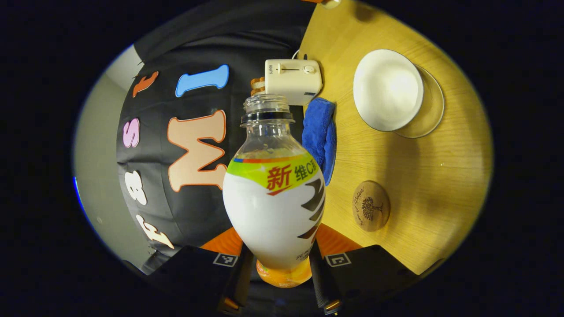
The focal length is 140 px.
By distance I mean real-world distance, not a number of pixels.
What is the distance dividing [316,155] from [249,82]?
0.50 m

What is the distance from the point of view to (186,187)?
0.56m

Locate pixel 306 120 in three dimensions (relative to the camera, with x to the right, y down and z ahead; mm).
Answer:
(76, -143, 427)

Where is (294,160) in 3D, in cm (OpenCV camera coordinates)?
(0.6, 0.0, 7.3)

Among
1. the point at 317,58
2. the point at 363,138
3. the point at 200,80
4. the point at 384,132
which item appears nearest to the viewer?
the point at 384,132

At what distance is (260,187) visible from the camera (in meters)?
0.06

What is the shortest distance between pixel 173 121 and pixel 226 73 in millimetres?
371

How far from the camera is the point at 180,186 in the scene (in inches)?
21.62

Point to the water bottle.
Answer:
(275, 194)

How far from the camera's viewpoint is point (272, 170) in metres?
0.07

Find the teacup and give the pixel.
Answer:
[387, 88]

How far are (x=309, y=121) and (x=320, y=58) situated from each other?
0.26m

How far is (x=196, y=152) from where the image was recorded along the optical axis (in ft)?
1.80

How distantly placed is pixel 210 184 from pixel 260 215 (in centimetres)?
61.2

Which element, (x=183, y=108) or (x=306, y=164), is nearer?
(x=306, y=164)

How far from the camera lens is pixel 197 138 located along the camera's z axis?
0.55m

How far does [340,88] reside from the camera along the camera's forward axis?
0.28 meters

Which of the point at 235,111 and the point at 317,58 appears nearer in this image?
the point at 317,58

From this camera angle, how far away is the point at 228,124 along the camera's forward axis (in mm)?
572

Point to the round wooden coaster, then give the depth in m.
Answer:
(371, 205), 0.206 m
